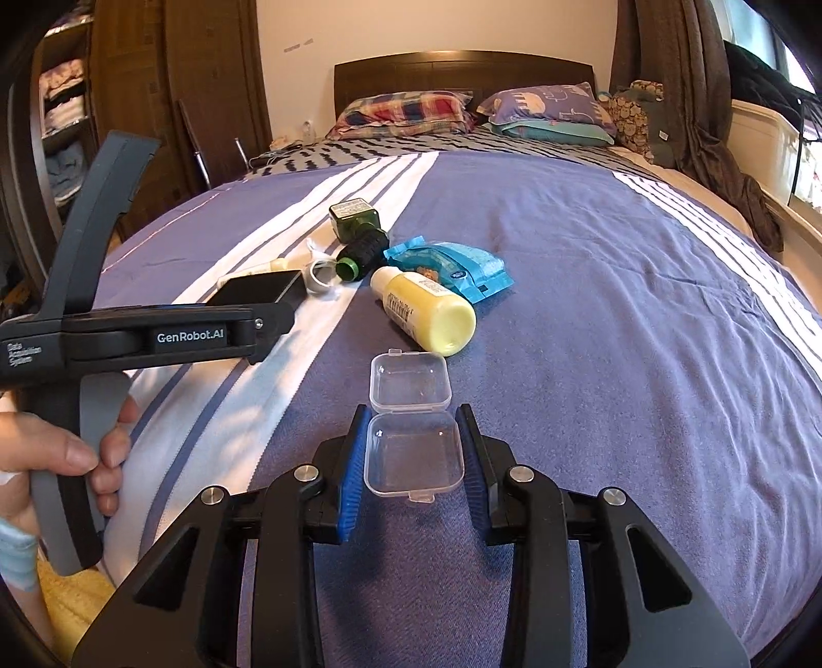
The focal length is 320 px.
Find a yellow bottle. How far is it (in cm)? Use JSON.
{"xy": [435, 316], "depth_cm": 14.5}
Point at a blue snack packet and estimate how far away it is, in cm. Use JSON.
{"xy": [469, 272], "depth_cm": 18.4}
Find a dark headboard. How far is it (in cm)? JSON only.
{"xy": [486, 73], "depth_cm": 119.4}
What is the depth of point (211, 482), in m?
0.11
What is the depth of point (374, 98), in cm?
121.6
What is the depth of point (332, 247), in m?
0.28
